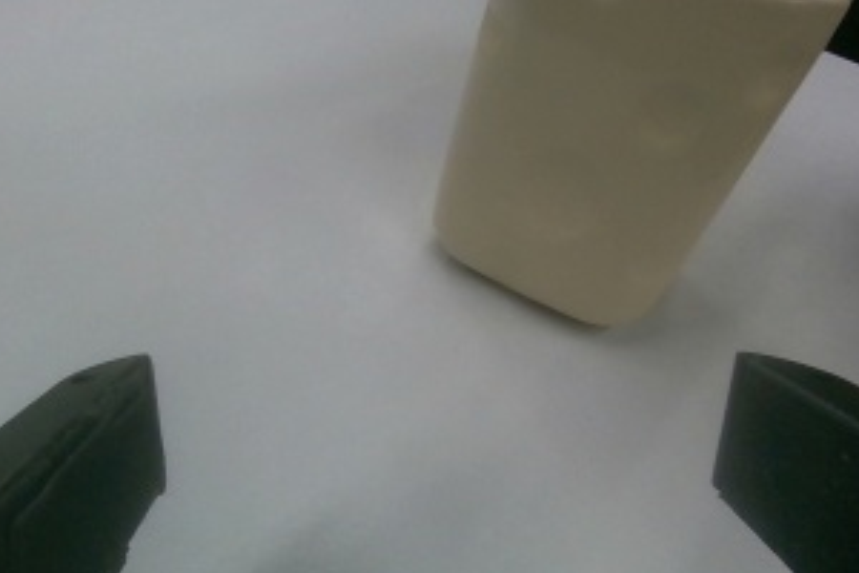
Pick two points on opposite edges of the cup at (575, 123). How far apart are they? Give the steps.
Physical size ≈ 7.8 cm
Opposite edges: (465, 95), (745, 168)
Apparent size = √((745 − 465)² + (168 − 95)²) = 289 px
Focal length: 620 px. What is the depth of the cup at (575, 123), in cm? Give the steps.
Distance = focal length × physical size ÷ apparent size = 620 × 7.8 ÷ 289 = 16.7 cm
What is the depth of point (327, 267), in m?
0.212
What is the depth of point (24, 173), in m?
0.219
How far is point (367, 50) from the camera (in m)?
0.344
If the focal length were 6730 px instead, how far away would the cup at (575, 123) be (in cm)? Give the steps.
Distance = focal length × physical size ÷ apparent size = 6730 × 7.8 ÷ 289 = 181.6 cm
